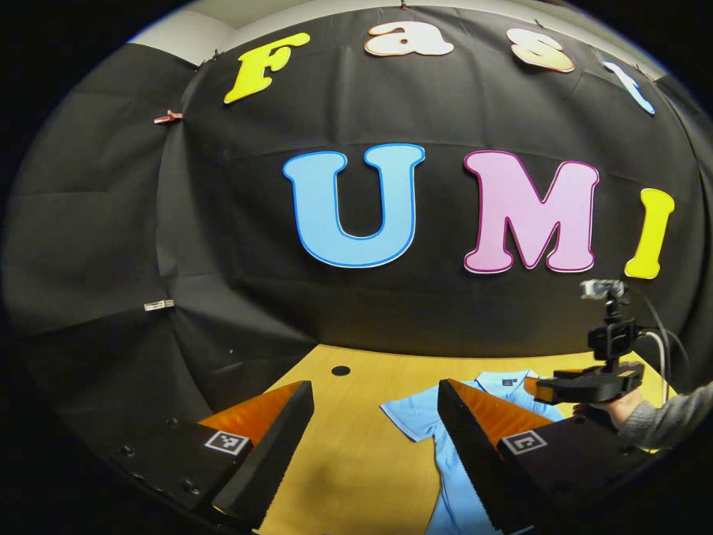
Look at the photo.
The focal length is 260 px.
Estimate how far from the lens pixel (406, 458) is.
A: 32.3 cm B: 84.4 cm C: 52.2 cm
A
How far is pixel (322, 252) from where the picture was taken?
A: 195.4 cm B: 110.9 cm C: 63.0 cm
C
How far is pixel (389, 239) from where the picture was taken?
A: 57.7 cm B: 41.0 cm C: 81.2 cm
A
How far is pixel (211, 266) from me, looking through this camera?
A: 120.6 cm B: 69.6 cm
B
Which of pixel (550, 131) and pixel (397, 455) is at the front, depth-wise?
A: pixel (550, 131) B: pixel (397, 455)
B
